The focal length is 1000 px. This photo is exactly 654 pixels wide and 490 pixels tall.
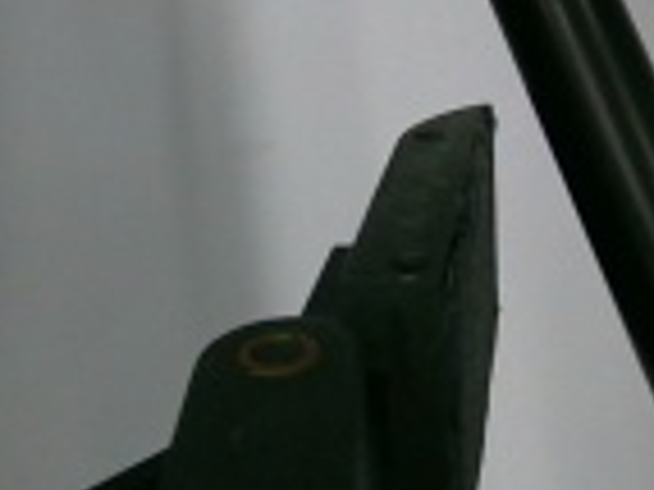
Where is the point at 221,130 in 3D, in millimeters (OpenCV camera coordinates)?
(-20, -23, 205)

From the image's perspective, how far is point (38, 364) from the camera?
196 mm

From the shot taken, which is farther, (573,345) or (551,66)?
(573,345)

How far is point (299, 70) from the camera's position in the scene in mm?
208

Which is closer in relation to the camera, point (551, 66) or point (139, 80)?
point (551, 66)

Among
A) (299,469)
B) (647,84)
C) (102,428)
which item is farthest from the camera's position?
(102,428)

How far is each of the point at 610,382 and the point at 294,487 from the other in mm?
159

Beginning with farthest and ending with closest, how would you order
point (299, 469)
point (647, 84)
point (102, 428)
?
1. point (102, 428)
2. point (647, 84)
3. point (299, 469)

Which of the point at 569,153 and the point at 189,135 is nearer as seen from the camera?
the point at 569,153

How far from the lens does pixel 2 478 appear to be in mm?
193

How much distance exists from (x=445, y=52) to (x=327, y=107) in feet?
0.093

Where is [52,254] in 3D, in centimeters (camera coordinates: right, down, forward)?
(-4.8, 0.1, 19.8)

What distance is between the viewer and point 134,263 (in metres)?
0.200

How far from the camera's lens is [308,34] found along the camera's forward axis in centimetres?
20.9

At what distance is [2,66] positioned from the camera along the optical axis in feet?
0.662

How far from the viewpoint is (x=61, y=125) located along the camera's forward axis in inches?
7.94

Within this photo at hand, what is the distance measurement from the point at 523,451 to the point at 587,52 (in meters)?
0.133

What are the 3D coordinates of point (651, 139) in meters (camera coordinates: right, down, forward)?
(0.028, -0.009, 0.083)

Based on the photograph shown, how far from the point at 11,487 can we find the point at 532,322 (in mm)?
98

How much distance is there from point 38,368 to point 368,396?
132 millimetres

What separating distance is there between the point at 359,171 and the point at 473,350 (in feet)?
0.403

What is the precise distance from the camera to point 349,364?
0.071m

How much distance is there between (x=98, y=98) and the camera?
0.203m
